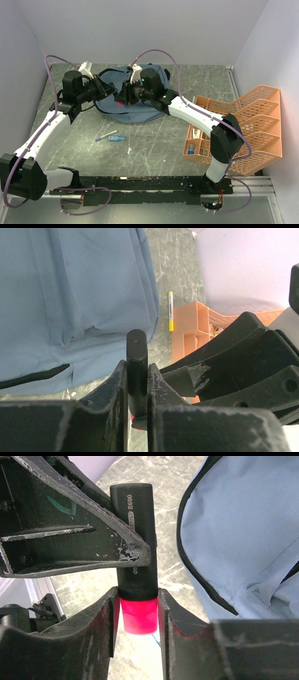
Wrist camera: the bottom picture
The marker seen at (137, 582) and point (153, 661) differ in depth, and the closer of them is the marker seen at (137, 582).
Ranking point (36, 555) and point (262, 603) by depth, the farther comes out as point (262, 603).
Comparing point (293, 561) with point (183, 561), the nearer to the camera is point (293, 561).
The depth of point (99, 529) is 0.115 m.
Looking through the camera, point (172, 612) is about 0.095 m away.
